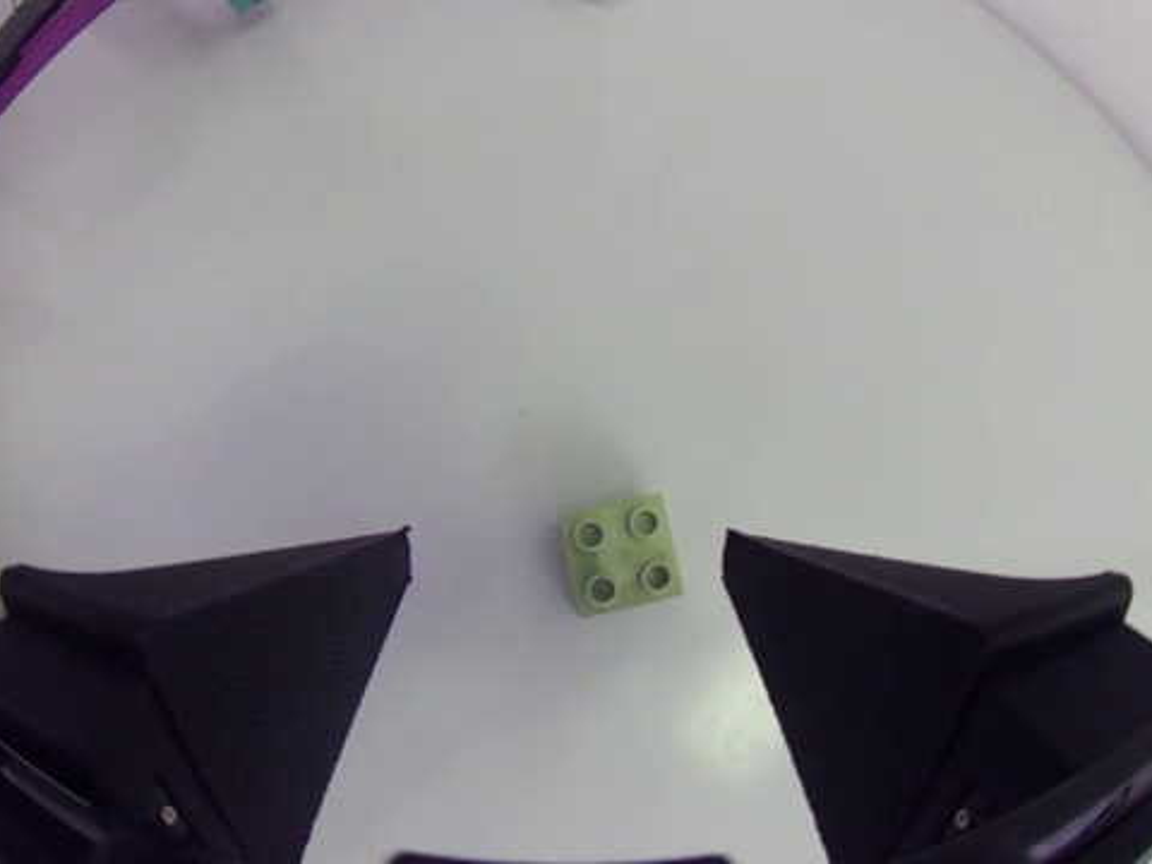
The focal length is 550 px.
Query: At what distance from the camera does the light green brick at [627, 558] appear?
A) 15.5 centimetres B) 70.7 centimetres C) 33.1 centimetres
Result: A
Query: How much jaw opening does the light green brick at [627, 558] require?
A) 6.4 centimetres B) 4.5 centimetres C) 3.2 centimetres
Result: C
